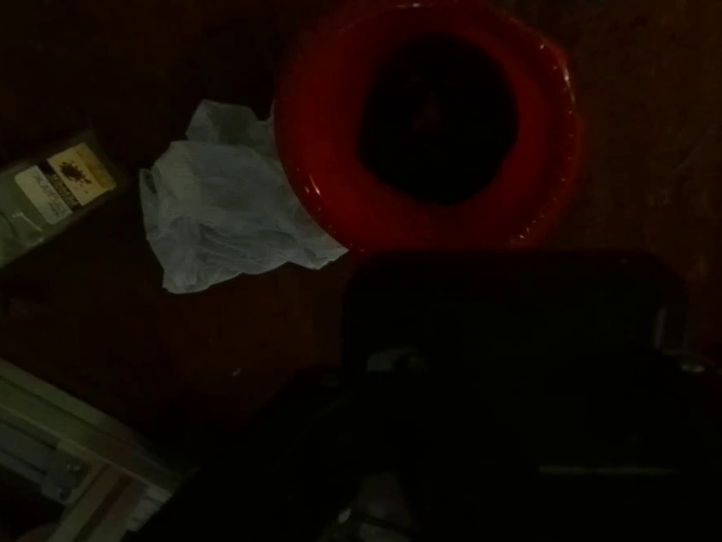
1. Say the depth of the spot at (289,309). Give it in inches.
16.9
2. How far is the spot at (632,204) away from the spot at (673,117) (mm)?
52
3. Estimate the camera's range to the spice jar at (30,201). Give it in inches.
13.0
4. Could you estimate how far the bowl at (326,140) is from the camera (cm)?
31.5
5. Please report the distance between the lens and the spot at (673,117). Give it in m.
0.293
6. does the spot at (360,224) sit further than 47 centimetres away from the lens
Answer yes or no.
No
